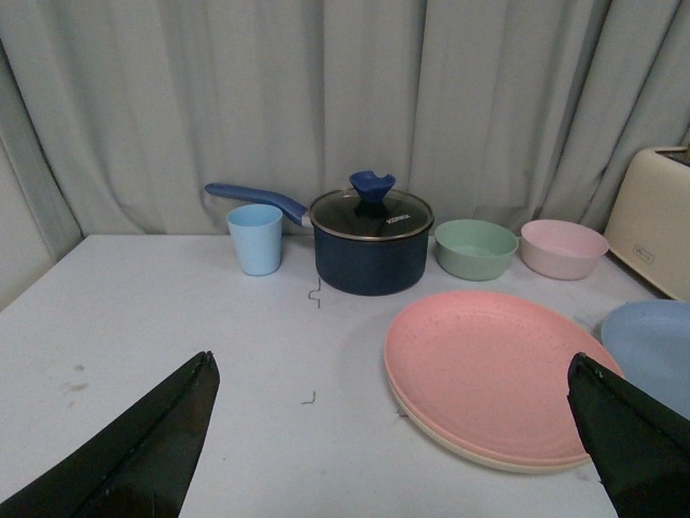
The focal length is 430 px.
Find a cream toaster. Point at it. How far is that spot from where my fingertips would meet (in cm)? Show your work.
Where the fingertips would meet: at (382, 356), depth ≈ 10.2 cm
Cream toaster: at (648, 227), depth ≈ 59.1 cm
Ahead = object depth − fingertip depth = 59.1 − 10.2 = 48.9 cm
Right of the fingertips ≈ 41.2 cm
Down from the fingertips ≈ -7.5 cm
Total distance = √(ahead² + right² + down²) = √(48.9² + 41.2² + (-7.5)²) = 64.4 cm
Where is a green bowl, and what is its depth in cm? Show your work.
Position in the image: (466, 240)
Edges: (437, 249), (515, 249)
Apparent size = 515 − 437 = 78 px
Physical size ≈ 11.1 cm
Distance from the camera = focal length × physical size ÷ apparent size = 430 × 11.1 ÷ 78 = 61.2 cm
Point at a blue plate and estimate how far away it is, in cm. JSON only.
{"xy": [645, 335], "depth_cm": 50.4}
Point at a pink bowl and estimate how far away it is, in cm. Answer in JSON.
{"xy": [574, 242], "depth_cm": 66.5}
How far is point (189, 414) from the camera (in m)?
0.085
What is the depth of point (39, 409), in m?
0.412
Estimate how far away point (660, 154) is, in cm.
59.3
